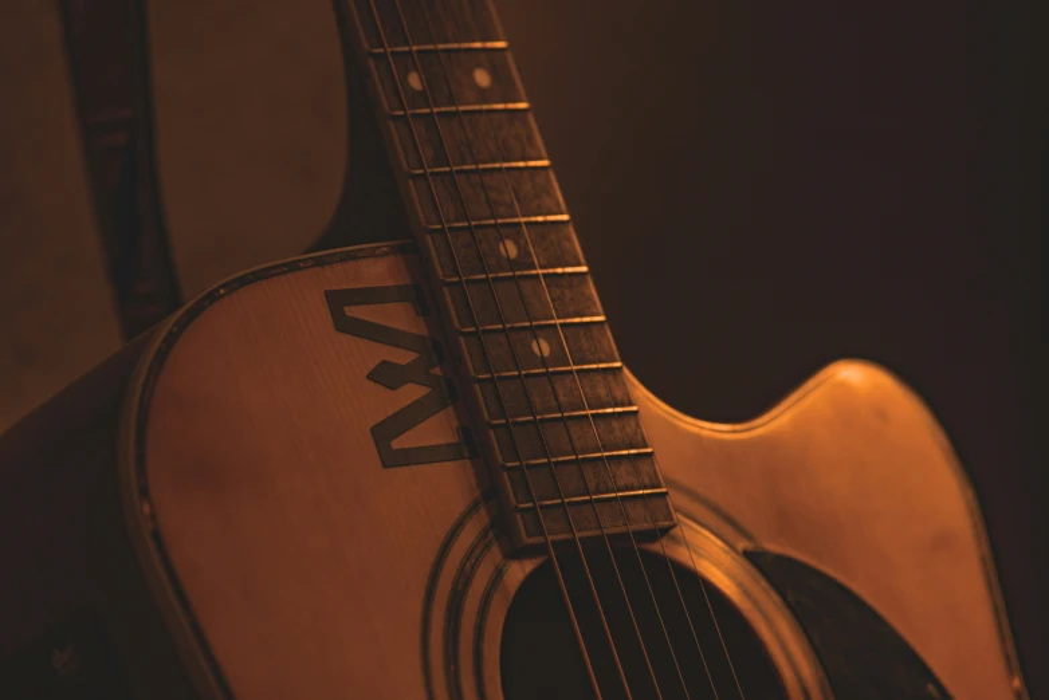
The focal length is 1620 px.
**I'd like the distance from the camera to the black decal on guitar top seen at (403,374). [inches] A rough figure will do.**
20

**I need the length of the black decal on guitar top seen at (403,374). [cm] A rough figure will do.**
6

